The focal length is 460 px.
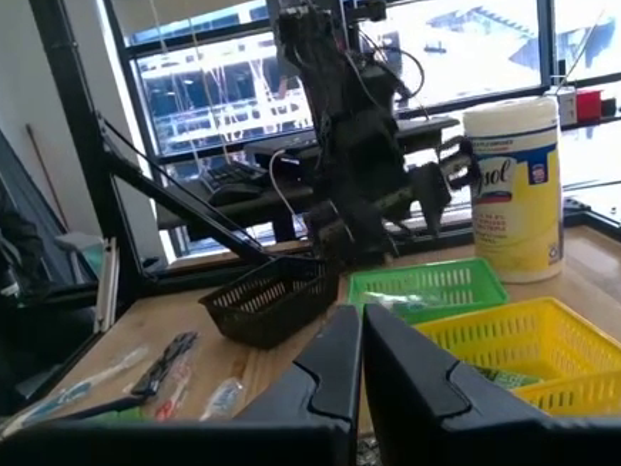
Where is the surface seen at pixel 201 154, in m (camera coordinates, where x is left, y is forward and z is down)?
(0.804, 3.463, -0.579)

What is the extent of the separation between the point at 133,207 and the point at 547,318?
61.4 centimetres

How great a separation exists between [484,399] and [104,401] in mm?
499

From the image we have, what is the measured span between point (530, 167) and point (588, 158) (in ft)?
10.81

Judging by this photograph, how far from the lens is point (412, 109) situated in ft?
11.04

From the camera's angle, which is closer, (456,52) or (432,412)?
(432,412)

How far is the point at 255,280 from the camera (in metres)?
0.62

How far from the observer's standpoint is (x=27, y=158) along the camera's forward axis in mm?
3123

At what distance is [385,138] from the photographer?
1.511 ft

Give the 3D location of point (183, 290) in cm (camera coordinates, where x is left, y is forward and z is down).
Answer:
(20.7, 75.6, 9.3)

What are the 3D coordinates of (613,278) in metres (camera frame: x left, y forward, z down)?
(-0.350, 0.521, 0.053)

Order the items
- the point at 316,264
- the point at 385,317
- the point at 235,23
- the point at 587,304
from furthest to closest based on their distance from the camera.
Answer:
the point at 235,23 → the point at 316,264 → the point at 587,304 → the point at 385,317

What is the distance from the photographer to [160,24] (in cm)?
313.7

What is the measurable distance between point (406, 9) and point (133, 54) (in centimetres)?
196.4

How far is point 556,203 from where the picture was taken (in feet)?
1.73

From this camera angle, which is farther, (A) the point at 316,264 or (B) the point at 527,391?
(A) the point at 316,264

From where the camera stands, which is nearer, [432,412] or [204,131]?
[432,412]

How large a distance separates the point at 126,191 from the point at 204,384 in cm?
38.6

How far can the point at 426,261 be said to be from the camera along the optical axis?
0.68 meters

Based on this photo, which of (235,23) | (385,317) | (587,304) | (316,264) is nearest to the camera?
(385,317)

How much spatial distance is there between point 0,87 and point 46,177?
603 millimetres

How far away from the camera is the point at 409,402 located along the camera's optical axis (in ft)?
0.22

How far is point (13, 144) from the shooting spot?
307.5 cm
